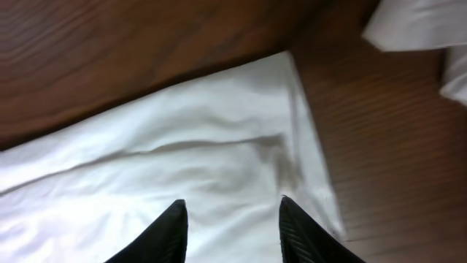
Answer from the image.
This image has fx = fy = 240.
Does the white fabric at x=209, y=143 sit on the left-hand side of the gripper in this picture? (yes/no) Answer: yes
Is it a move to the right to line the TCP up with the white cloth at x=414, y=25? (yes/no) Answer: yes
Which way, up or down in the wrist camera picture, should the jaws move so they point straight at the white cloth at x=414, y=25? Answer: up
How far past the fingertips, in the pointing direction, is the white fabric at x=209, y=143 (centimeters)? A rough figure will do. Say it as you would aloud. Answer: nine centimetres
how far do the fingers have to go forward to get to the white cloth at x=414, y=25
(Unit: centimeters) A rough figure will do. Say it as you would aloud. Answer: seven centimetres
